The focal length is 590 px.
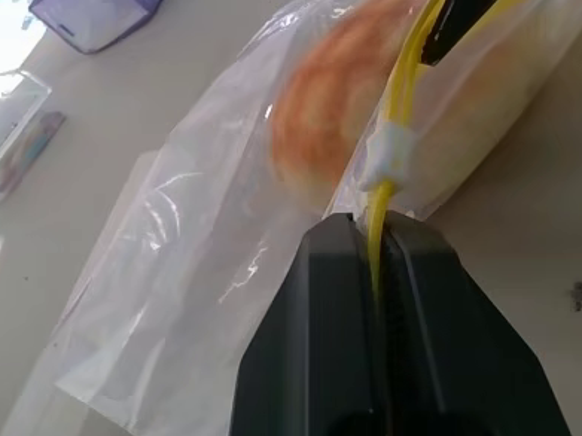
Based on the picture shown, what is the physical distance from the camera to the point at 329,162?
173 mm

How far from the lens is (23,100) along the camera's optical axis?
0.481 meters

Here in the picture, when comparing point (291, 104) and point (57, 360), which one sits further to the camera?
point (57, 360)

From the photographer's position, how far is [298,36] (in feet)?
0.727

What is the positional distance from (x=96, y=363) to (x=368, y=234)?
0.588ft

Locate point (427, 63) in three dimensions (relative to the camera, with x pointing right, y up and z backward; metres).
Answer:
(0.027, 0.031, -0.115)

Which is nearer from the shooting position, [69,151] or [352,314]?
[352,314]

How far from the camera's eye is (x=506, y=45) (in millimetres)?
157

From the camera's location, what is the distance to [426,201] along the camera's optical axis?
0.544 ft

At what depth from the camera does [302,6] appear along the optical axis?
0.849 ft

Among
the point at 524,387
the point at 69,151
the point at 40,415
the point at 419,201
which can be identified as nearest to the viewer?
the point at 524,387

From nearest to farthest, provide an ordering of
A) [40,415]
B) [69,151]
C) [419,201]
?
[419,201] → [40,415] → [69,151]

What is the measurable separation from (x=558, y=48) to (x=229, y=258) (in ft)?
0.419

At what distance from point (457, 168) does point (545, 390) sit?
109mm

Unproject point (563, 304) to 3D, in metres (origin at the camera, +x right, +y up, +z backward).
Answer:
(0.065, -0.021, -0.138)

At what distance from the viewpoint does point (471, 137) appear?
16.0 centimetres

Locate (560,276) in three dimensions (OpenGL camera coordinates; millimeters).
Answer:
(66, -14, -143)

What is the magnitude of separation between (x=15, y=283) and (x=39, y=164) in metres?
0.123

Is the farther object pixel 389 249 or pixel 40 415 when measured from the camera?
pixel 40 415

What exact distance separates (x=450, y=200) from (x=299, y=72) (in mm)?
65

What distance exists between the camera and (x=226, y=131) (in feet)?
0.801

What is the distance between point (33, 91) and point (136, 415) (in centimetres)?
35.3

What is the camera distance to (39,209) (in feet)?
1.275
